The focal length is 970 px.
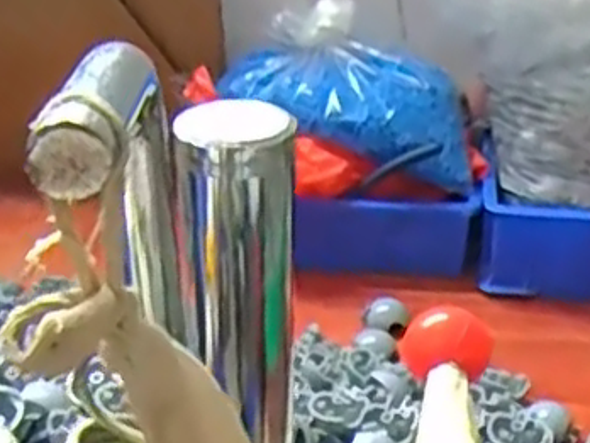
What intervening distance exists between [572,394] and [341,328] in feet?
0.60

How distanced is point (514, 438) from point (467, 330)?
256mm

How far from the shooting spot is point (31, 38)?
1.68 m

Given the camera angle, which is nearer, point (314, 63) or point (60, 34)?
point (314, 63)

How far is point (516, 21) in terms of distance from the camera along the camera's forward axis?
82.5cm

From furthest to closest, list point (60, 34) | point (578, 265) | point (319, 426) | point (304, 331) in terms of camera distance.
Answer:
1. point (60, 34)
2. point (578, 265)
3. point (304, 331)
4. point (319, 426)

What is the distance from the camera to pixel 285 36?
932 millimetres

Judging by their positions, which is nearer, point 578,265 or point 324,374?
point 324,374

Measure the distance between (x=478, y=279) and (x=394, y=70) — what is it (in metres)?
0.21

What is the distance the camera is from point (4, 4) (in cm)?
160.0

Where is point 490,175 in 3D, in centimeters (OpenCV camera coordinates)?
(17.6, -4.1, 86.9)

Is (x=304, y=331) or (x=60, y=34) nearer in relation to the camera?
(x=304, y=331)

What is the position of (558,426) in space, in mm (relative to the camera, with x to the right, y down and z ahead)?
(182, 141, 667)

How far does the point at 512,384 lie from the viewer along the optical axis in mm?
705

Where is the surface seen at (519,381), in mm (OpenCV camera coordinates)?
(165, 117, 711)

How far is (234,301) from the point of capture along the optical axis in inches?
10.19

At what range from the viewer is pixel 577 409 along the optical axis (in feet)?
2.32

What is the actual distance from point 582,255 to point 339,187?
21.5 cm

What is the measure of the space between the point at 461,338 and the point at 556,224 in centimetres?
45.1

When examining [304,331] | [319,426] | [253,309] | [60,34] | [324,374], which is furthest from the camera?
[60,34]

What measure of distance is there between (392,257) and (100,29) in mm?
934

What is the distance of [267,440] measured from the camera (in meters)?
0.28

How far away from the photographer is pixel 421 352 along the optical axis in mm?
409
